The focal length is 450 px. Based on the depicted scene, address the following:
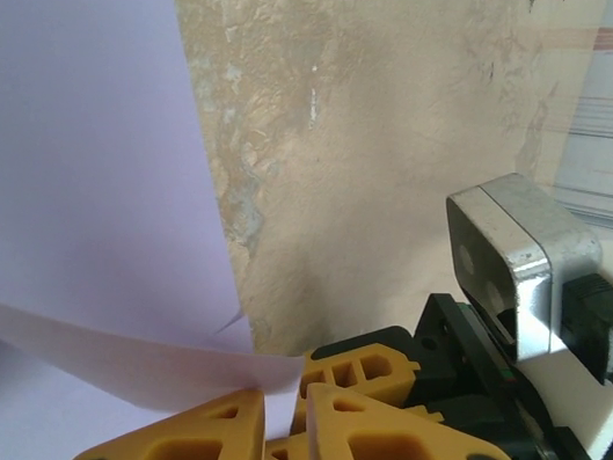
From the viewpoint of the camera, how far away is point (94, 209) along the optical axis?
95mm

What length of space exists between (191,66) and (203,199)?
0.110 ft

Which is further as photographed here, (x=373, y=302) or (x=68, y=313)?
(x=373, y=302)

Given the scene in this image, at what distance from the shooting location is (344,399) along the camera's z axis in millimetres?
82

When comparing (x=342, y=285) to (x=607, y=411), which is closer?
(x=607, y=411)

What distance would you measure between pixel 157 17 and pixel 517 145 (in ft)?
1.17

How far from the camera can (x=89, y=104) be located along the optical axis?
88 millimetres

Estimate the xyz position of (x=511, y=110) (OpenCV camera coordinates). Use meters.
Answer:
(0.151, -0.088, 0.342)

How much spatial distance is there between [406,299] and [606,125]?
1.614 feet

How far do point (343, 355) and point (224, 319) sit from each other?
5.2 centimetres

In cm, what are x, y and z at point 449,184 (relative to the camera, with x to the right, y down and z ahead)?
(8.4, -2.7, 27.4)

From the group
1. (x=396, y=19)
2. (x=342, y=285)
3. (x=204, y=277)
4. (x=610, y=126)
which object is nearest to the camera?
(x=204, y=277)

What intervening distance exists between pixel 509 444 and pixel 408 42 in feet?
0.49

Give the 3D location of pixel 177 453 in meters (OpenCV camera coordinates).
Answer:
(-0.021, 0.036, 0.070)

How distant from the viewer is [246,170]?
0.13 m

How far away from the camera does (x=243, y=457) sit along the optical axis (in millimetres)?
63

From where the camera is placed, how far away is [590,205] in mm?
618

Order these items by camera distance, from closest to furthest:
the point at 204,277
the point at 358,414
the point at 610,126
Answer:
the point at 358,414, the point at 204,277, the point at 610,126

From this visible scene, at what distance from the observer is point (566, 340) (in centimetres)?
12.2

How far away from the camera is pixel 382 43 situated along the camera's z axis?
0.17m

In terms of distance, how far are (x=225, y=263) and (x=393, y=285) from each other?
0.13m

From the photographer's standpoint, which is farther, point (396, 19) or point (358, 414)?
point (396, 19)

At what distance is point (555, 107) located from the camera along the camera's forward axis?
470mm
